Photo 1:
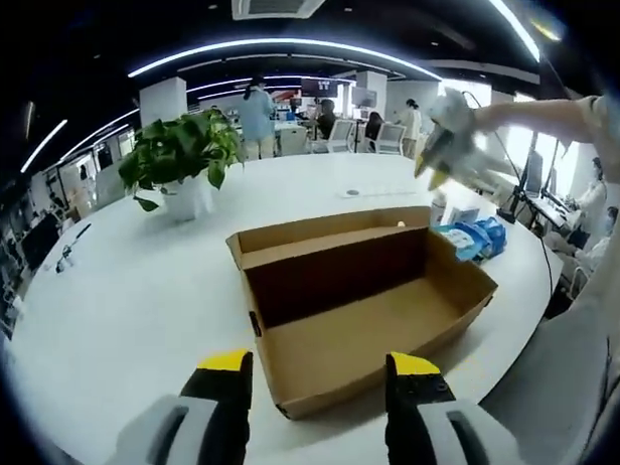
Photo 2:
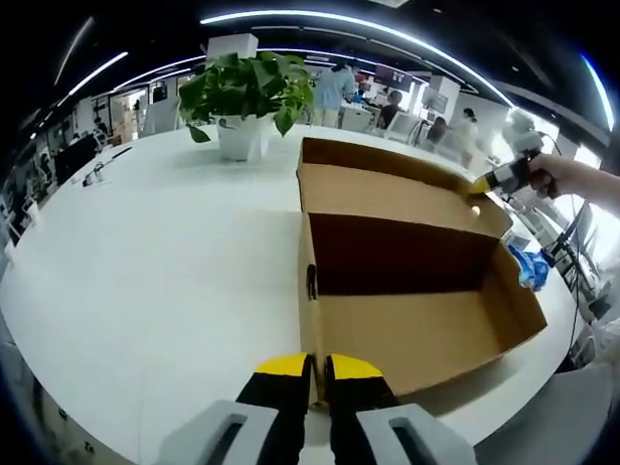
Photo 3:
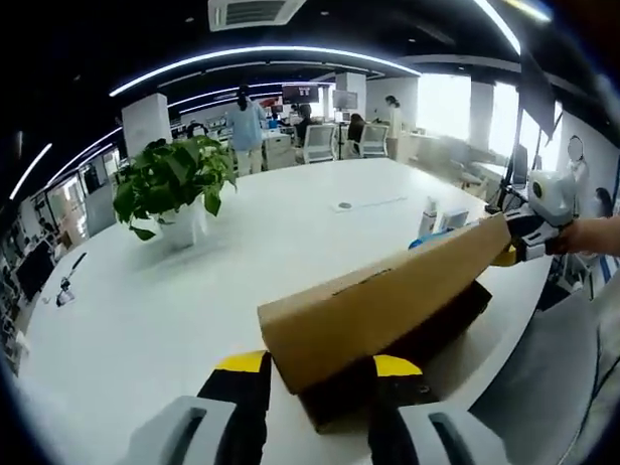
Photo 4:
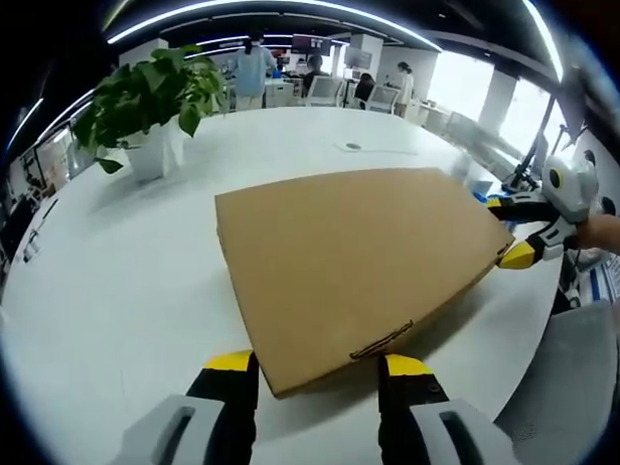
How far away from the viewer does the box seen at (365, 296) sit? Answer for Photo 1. about 30 centimeters
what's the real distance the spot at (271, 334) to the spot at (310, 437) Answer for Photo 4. about 12 centimeters
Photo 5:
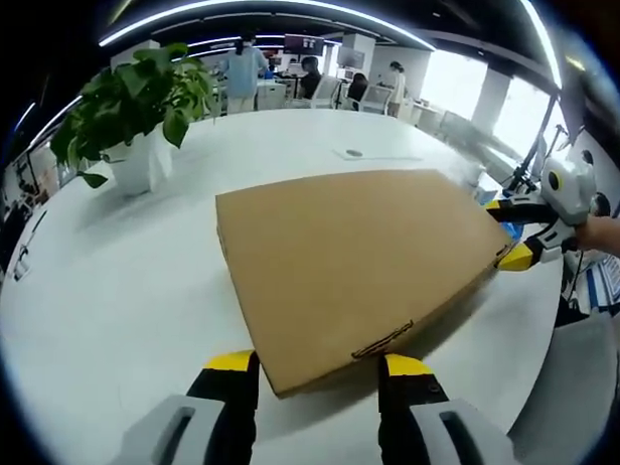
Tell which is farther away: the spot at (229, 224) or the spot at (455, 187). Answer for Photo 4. the spot at (455, 187)
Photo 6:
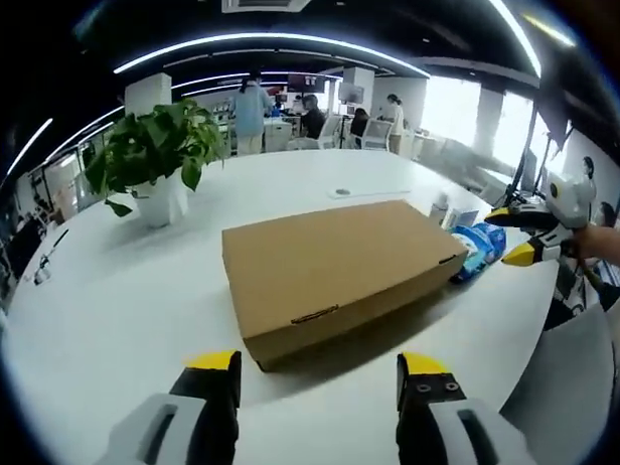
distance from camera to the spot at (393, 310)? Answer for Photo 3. about 10 centimeters
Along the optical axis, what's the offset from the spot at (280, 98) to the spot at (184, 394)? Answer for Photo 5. about -232 centimeters
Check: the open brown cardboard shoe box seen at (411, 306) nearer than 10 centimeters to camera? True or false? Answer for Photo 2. false
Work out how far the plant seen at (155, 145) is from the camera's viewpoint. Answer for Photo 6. about 28 centimeters
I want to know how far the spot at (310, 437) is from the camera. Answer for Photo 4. about 11 centimeters
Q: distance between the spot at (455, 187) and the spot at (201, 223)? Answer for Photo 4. about 34 centimeters
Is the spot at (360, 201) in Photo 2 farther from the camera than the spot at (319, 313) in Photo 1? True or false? false
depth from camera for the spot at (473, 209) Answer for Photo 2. about 27 centimeters
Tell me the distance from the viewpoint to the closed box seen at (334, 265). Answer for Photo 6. about 21 centimeters
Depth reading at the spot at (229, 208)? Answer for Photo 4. about 15 centimeters
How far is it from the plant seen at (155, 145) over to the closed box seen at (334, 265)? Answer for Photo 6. about 37 centimeters
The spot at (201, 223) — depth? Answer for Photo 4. about 28 centimeters
